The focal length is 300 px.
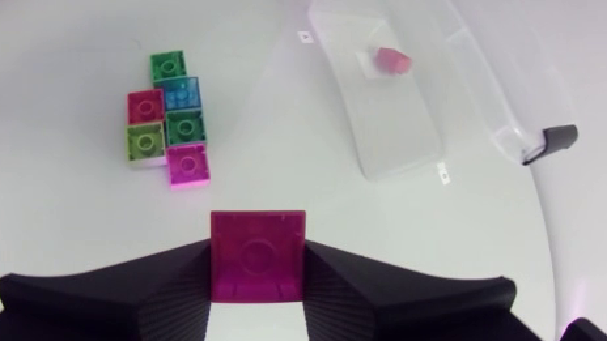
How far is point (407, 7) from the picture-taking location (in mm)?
426

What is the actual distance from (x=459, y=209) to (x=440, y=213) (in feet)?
0.127

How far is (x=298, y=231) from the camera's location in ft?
0.320

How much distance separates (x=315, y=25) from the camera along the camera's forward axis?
337mm

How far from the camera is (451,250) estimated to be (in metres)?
0.311

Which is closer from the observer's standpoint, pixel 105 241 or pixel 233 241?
pixel 233 241

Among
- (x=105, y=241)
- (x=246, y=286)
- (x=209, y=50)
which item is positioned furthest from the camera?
(x=209, y=50)

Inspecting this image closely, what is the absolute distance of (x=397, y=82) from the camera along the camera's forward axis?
1.156ft

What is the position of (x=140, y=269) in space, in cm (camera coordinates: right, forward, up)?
(-3.5, 5.6, -2.2)

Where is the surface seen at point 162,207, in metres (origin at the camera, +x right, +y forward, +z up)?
(-0.113, 0.221, -0.030)

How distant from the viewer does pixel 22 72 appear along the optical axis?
196 mm

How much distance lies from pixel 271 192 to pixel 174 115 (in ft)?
0.348

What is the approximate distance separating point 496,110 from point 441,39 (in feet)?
0.506

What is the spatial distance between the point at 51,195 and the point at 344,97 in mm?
305

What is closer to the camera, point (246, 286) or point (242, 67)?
point (246, 286)

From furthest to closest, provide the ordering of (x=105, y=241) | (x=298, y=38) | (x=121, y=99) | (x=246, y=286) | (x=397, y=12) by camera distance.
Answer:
(x=397, y=12) → (x=298, y=38) → (x=121, y=99) → (x=105, y=241) → (x=246, y=286)

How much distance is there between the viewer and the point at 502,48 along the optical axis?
434mm

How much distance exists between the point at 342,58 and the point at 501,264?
35.6 cm

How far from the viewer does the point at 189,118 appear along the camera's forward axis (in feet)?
0.775

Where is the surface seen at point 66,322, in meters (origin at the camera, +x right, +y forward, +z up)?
(-0.038, 0.033, -0.026)

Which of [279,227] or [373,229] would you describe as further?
[373,229]

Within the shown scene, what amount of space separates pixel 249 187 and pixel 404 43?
0.309 meters

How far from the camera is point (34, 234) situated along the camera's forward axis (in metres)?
0.170
